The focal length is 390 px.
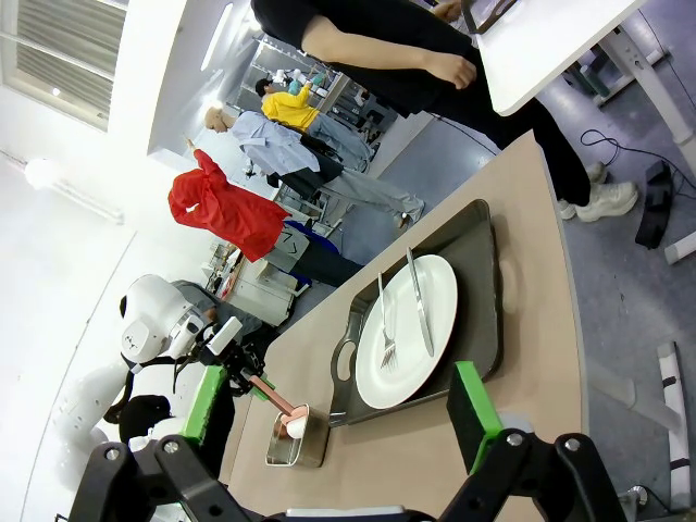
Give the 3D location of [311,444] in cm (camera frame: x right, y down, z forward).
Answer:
(-6.8, 32.4, 67.1)

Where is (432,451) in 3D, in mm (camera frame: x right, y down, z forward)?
(105, 233, 453)

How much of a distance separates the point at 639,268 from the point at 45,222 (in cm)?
579.5

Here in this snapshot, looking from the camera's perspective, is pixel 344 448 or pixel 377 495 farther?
pixel 344 448

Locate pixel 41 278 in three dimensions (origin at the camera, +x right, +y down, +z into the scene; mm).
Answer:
(-3758, 146, 3795)

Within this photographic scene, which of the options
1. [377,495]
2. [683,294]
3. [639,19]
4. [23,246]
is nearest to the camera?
[377,495]

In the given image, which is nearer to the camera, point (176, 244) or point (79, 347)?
point (79, 347)

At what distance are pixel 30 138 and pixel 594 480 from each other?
6058 millimetres

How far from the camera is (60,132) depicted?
151.35 inches

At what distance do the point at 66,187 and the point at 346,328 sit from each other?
210.00 inches

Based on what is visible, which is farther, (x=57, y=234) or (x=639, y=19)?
(x=57, y=234)

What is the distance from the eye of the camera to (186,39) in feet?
9.917

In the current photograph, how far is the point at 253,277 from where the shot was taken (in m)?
4.598

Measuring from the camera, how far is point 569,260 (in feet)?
1.339

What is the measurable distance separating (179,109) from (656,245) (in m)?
4.611

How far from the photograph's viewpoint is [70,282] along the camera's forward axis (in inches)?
159.39

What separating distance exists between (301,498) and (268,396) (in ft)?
0.712

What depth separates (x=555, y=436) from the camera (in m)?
0.314

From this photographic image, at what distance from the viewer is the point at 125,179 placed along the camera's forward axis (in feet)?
14.468

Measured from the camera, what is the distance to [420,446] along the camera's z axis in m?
0.476

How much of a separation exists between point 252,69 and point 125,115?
7.108 ft

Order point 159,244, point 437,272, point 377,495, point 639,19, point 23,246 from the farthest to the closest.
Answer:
point 159,244, point 23,246, point 639,19, point 437,272, point 377,495

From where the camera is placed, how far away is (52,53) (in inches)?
125.93
